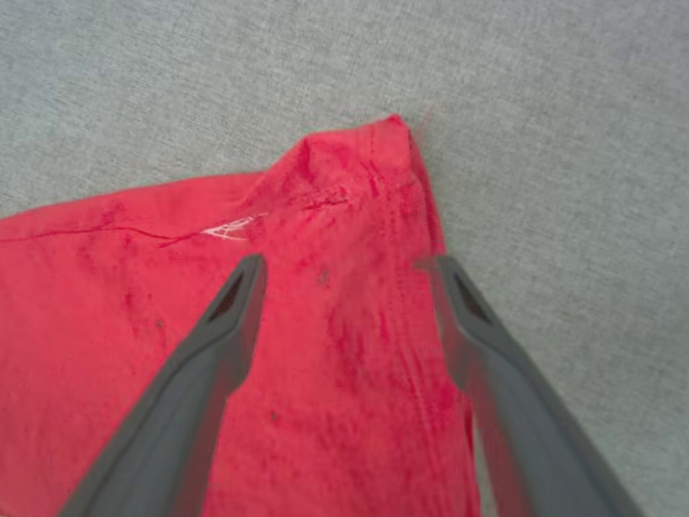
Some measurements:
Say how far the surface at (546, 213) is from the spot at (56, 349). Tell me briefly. About 0.211m, straight-line.
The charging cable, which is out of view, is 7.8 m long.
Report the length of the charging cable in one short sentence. The charging cable is 7.8 m long.
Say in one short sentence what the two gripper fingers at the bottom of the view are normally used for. They are normally used for grasping and holding objects.
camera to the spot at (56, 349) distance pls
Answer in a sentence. It's 0.176m away.
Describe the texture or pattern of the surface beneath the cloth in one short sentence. It has a fine, speckled, woven-looking texture.
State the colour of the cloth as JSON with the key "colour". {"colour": "red"}
